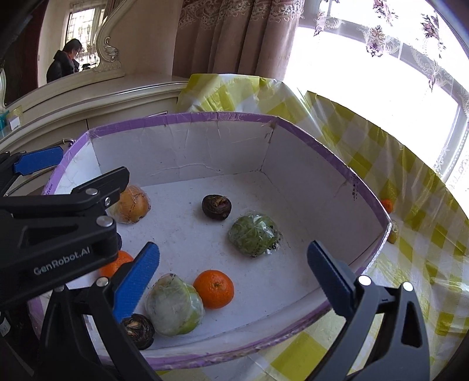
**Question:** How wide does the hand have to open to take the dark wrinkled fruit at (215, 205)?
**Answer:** approx. 4.1 cm

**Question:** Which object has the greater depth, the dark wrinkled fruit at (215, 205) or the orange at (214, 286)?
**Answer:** the dark wrinkled fruit

